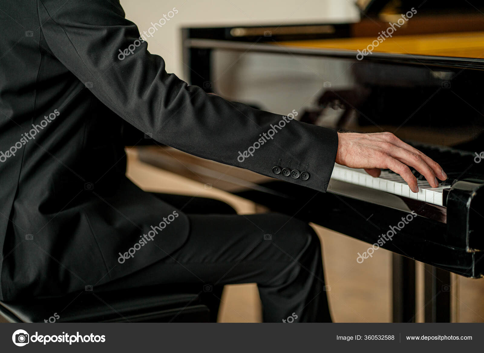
Measured from the camera, the piano keyboard located at column 390, row 184 is 1.48 meters away.
